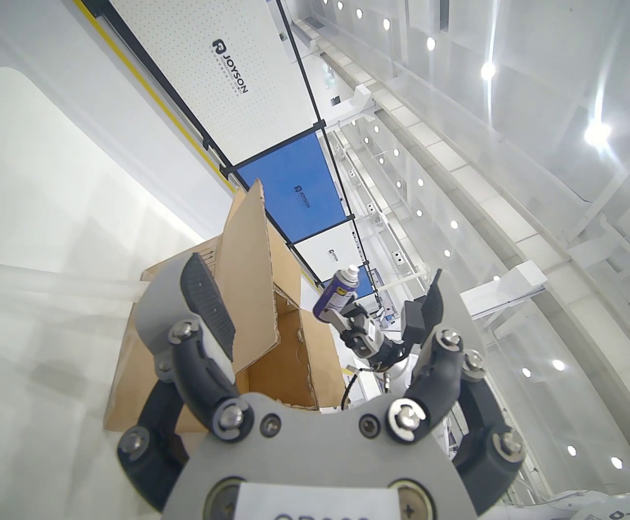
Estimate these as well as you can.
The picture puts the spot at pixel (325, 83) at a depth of 724 cm.
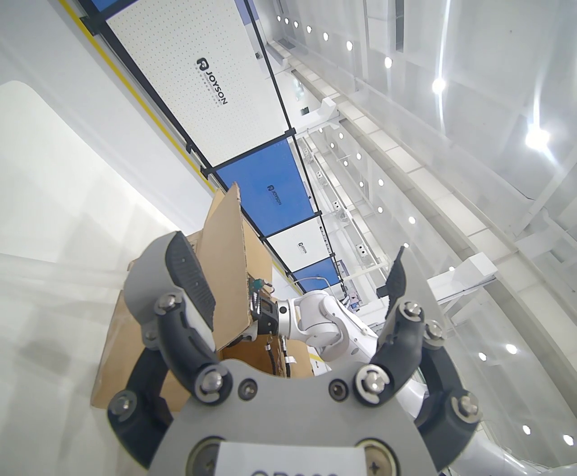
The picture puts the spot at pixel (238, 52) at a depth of 181 cm.
